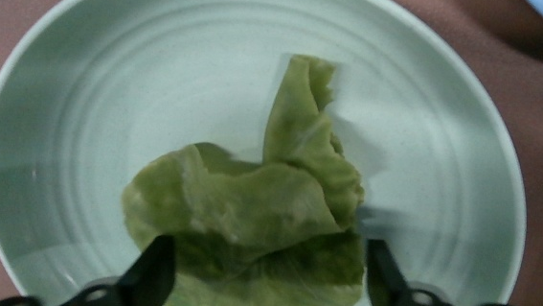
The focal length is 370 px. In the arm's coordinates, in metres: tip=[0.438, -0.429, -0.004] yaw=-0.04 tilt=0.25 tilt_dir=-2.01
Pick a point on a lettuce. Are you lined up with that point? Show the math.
Lettuce: pixel (263, 242)
Spot straight below the gripper: (270, 260)
Gap right in the picture ≈ 0.003 m
Gap up in the picture ≈ 0.029 m
Picture right, in the arm's axes = (cos(yaw), sin(yaw)) = (cos(-0.04), sin(-0.04)) = (0.999, -0.040)
Picture up, in the arm's axes = (-sin(yaw), cos(yaw)) = (0.040, 0.999)
Move = gap right × picture right + gap up × picture up = 0.003 × (0.999, -0.040) + 0.029 × (0.040, 0.999) = (0.004, 0.029) m
New position = tip + move = (0.438, -0.429) + (0.004, 0.029) = (0.442, -0.400) m
Length of the move = √(0.004² + 0.029²) = 0.029 m
Lined up (within 0.02 m)? 0.029 ≥ 0.02, so no
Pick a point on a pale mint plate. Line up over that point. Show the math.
Pale mint plate: pixel (101, 78)
Spot straight below the gripper: (270, 260)
Gap right in the picture ≈ -0.056 m
Gap up in the picture ≈ 0.084 m
Picture right, in the arm's axes = (cos(yaw), sin(yaw)) = (cos(-0.04), sin(-0.04)) = (0.999, -0.040)
Picture up, in the arm's axes = (-sin(yaw), cos(yaw)) = (0.040, 0.999)
Move = gap right × picture right + gap up × picture up = -0.056 × (0.999, -0.040) + 0.084 × (0.040, 0.999) = (-0.053, 0.086) m
New position = tip + move = (0.438, -0.429) + (-0.053, 0.086) = (0.385, -0.343) m
Length of the move = √((-0.053)² + 0.086²) = 0.101 m
Already lined up (within 0.02 m)? 0.101 ≥ 0.02, so no
